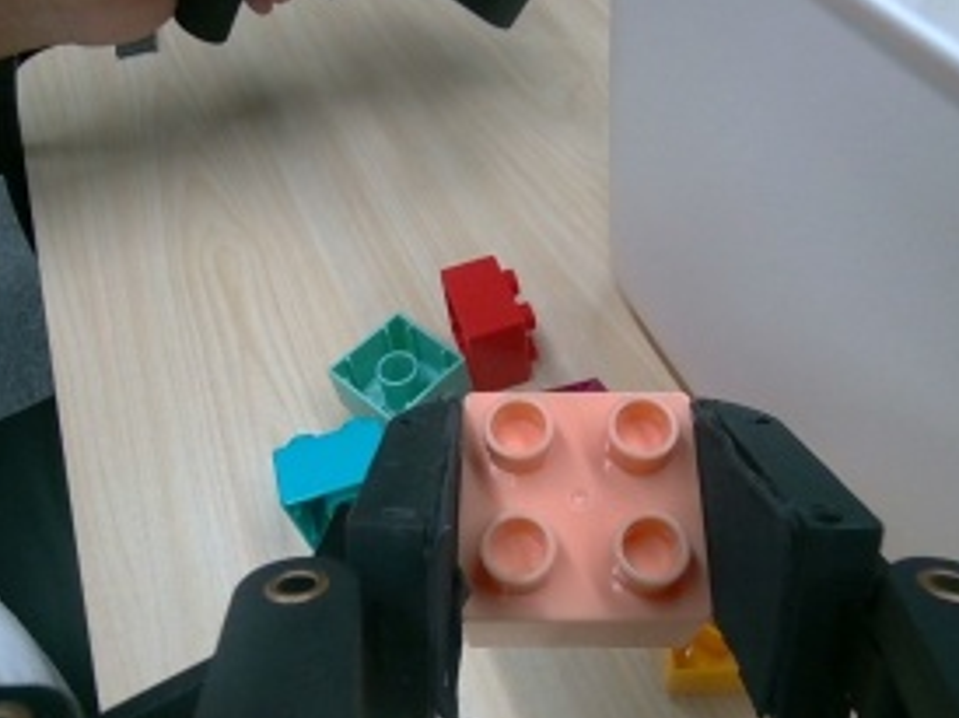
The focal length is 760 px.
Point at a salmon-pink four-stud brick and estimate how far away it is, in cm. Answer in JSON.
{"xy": [579, 516], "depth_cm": 9.9}
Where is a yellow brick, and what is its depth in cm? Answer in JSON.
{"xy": [705, 660], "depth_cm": 19.0}
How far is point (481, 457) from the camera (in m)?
0.105
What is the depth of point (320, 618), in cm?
6.4
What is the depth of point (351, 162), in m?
0.333
